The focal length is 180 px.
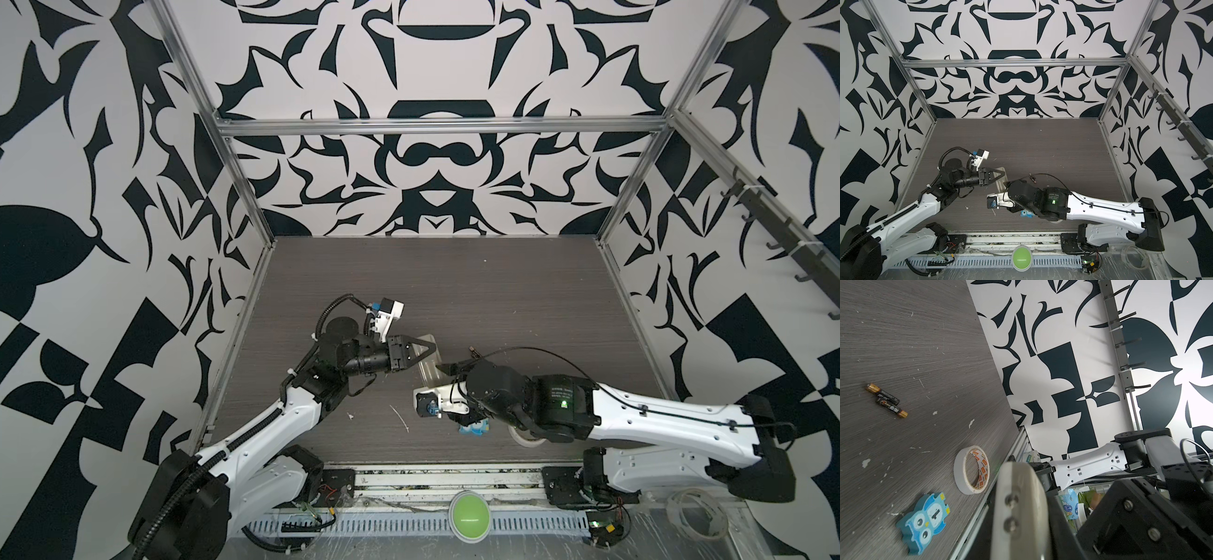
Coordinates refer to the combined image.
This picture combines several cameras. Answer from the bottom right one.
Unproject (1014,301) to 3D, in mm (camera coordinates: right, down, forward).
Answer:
(-48, -417, 635)

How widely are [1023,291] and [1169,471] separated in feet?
2.17

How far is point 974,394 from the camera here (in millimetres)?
485

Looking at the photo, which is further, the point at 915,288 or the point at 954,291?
the point at 954,291

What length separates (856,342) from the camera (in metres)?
0.23

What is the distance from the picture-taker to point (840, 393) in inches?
8.06

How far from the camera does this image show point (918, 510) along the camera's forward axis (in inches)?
9.89

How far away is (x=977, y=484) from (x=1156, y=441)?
41.4 centimetres

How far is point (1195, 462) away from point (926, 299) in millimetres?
568

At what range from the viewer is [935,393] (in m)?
0.35

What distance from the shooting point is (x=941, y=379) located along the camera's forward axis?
1.226ft

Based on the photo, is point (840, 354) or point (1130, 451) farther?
point (1130, 451)

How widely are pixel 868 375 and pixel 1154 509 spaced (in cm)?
35.3

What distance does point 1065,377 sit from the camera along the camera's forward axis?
2.260 feet

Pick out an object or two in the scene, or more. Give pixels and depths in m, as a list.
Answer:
- batteries (887, 400): 0.250 m
- blue owl tile (925, 521): 0.258 m

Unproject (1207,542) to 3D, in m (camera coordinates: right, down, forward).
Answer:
(0.121, 0.076, 0.127)

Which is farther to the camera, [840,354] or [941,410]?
[941,410]

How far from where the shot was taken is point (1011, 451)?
625mm
